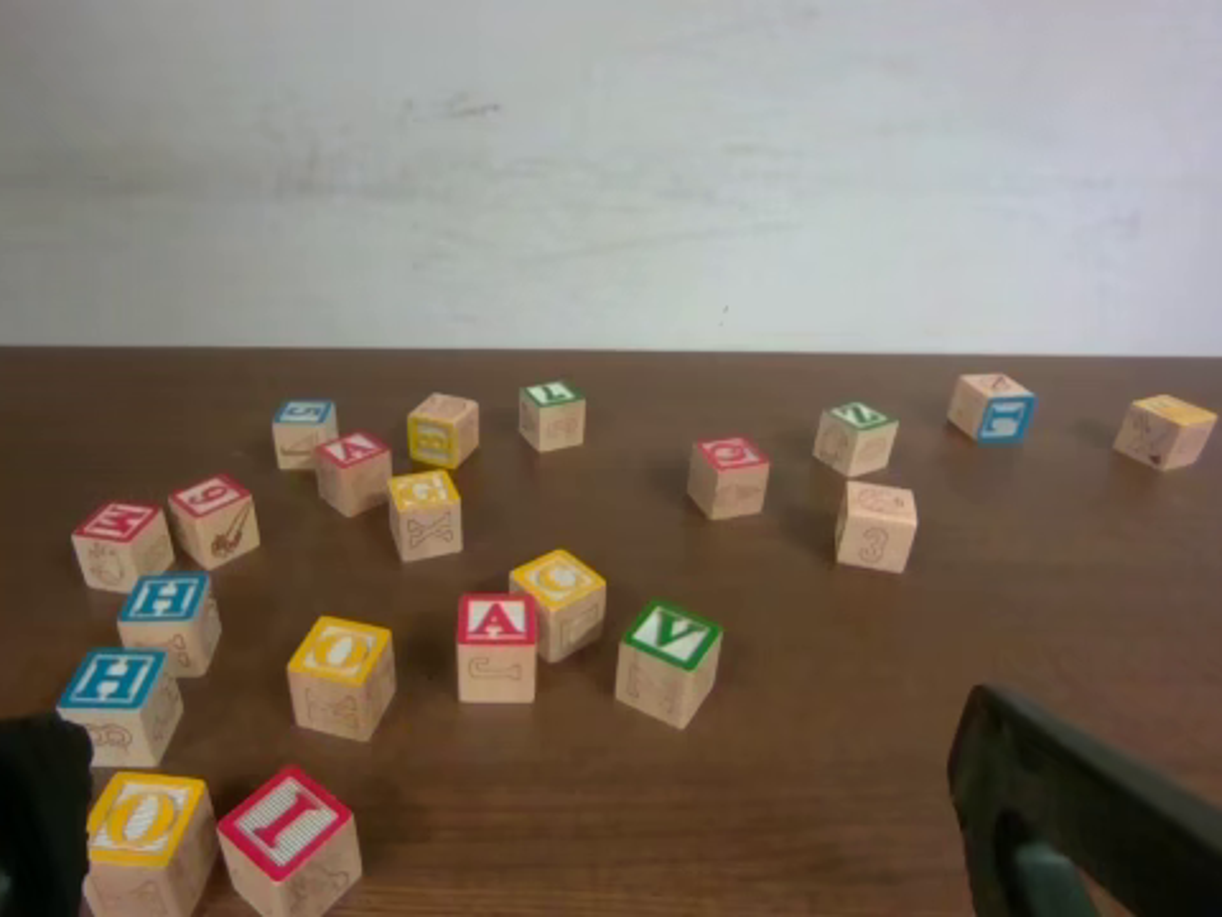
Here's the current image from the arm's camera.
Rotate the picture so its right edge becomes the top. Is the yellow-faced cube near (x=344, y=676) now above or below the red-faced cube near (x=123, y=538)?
Above.

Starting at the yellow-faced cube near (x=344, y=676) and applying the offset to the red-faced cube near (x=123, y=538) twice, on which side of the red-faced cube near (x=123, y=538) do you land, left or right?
Left.

